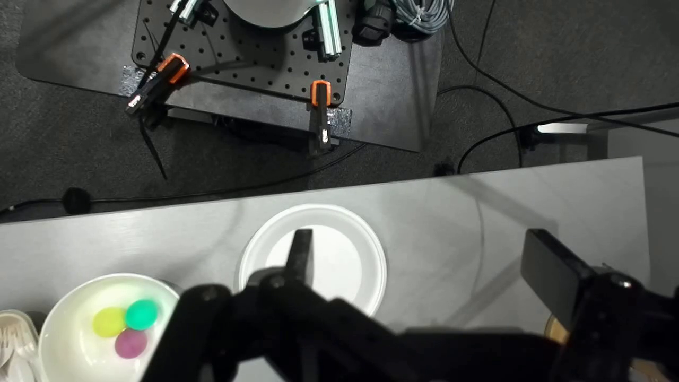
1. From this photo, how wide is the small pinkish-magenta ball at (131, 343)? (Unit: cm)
about 3.9 cm
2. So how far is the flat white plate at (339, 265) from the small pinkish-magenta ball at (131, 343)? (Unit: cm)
about 30.3 cm
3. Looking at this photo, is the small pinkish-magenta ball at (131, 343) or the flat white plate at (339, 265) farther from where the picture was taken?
the flat white plate
